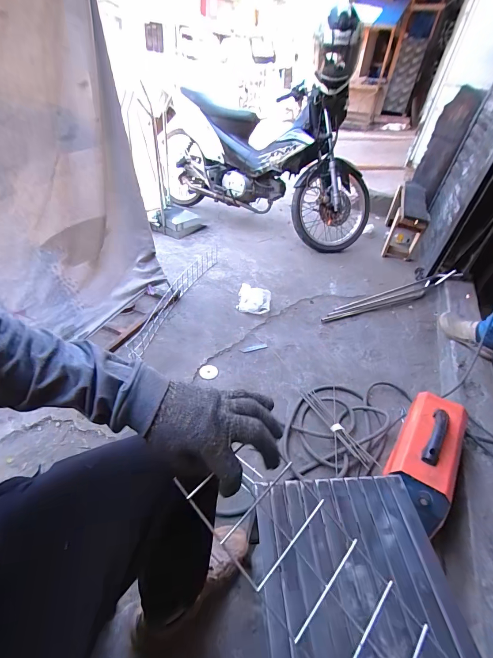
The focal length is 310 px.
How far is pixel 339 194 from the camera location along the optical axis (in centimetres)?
197.1

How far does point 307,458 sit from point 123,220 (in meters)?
1.18

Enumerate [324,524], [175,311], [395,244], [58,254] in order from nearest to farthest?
1. [324,524]
2. [58,254]
3. [175,311]
4. [395,244]

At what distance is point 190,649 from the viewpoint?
61.3 centimetres

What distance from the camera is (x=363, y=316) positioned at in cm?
155.7

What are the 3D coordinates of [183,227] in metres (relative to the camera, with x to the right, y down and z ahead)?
(-0.430, -0.684, 2.120)

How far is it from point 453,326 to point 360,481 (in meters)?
1.06

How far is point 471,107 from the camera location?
6.678 feet

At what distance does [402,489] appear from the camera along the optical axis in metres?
0.52

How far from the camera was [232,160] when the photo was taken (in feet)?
6.96

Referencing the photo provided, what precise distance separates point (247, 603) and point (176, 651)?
0.525 ft

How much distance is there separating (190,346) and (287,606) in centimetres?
101.5

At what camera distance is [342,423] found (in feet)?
3.49

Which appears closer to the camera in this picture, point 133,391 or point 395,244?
point 133,391

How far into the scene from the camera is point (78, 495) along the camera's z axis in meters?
0.40

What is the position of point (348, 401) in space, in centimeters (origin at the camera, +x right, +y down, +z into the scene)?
(36.9, 26.1, 113.2)

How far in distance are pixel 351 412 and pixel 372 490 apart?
0.60 meters

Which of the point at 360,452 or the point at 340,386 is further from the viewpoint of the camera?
the point at 340,386

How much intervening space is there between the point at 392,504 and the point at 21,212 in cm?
122.1

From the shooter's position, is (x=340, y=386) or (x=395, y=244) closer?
(x=340, y=386)

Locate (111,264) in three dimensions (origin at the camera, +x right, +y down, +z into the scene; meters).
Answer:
(-0.575, -0.275, 1.337)

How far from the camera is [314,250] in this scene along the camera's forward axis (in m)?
2.07

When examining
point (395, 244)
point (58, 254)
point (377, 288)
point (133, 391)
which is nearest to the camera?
point (133, 391)
